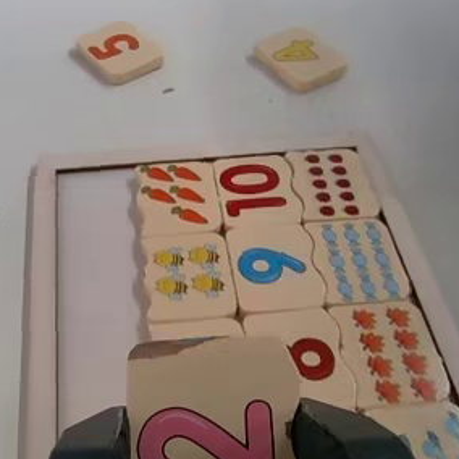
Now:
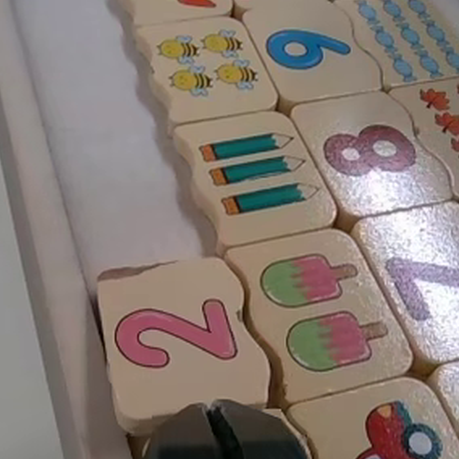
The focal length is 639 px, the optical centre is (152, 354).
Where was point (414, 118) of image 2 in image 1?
[342, 335]
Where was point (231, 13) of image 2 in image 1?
[219, 230]
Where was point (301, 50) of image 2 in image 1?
[265, 267]
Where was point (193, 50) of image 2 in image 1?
[179, 260]
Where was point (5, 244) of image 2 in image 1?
[10, 400]
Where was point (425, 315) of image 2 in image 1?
out of view
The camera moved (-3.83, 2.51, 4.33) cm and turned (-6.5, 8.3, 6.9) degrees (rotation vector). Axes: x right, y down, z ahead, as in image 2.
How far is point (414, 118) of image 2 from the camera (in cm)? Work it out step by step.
In image 1: (342, 335)
Lens distortion: small
With the camera's turn undone = (342, 335) rotated by (6.5, -8.3, -6.9) degrees = (239, 247)
Parallax in x = 239 - 414 = -175 px
Pixels from centre = 239 - 152 = 87 px
Depth = (focal length × move right - pixels from centre × move ahead) / parallax = (639 × (-3.83) - 87 × 4.33) / (-175) = (-2447.37 - 376.71) / (-175) = -2824.08 / (-175) = 16.1 cm
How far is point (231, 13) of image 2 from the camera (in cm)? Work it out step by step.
In image 1: (219, 230)
Lens distortion: small
With the camera's turn undone = (219, 230) rotated by (6.5, -8.3, -6.9) degrees = (107, 152)
Parallax in y = 152 - 13 = 139 px
Pixels from centre = 152 - 354 = -202 px
Depth = (focal length × move down - pixels from centre × move ahead) / parallax = (639 × 2.51 - (-202) × 4.33) / 139 = (1603.89 - (-874.66)) / 139 = 2478.55 / 139 = 17.8 cm
